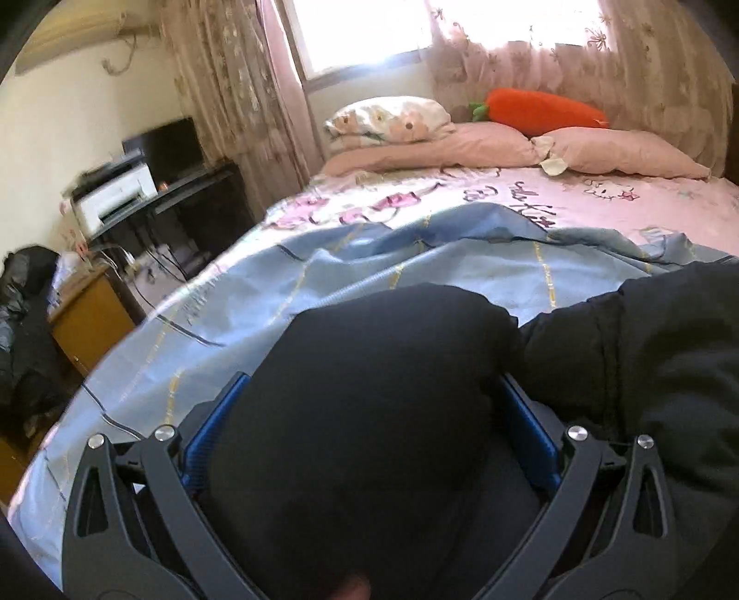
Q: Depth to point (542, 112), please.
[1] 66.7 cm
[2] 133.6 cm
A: [1] 66.7 cm
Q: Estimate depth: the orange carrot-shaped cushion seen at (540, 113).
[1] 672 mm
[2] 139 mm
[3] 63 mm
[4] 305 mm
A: [1] 672 mm
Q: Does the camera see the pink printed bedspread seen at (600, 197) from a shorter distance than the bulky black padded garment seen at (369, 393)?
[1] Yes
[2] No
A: [2] No
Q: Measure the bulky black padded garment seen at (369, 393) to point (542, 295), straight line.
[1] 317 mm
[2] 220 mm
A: [2] 220 mm
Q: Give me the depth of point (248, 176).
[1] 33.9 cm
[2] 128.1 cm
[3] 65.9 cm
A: [2] 128.1 cm
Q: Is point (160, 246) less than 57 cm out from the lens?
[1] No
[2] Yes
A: [1] No
